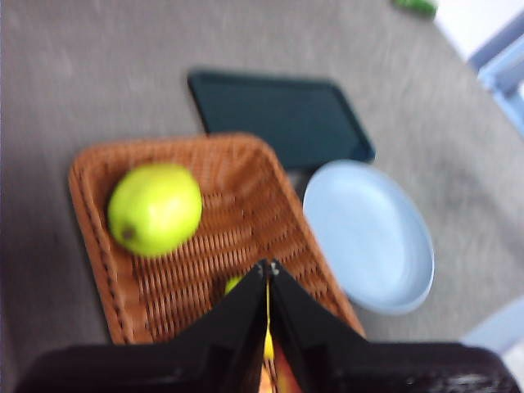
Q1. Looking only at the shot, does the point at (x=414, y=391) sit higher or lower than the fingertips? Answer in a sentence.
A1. In the shot, the point at (x=414, y=391) appears lower than the fingertips.

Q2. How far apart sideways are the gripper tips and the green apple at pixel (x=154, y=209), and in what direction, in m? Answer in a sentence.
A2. The horizontal offset in the image from the tool tip to the green apple at pixel (x=154, y=209) is 0.087 m left.

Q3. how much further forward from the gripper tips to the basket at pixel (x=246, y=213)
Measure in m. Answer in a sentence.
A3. Looking down the gripper's axis, the fingertips are behind the basket at pixel (x=246, y=213) by 0.259 m.

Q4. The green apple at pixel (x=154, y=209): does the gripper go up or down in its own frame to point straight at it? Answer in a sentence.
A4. To aim directly at the green apple at pixel (x=154, y=209), the end effector must shift, in its own frame, down.

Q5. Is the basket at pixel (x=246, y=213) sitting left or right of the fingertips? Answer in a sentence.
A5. To line up with the basket at pixel (x=246, y=213), the gripper must shift left.

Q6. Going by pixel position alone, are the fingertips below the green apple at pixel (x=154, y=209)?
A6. Yes.

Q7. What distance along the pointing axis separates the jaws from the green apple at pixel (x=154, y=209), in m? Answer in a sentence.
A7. The along-axis distance from the fingertips to the green apple at pixel (x=154, y=209) works out to 0.148 m.

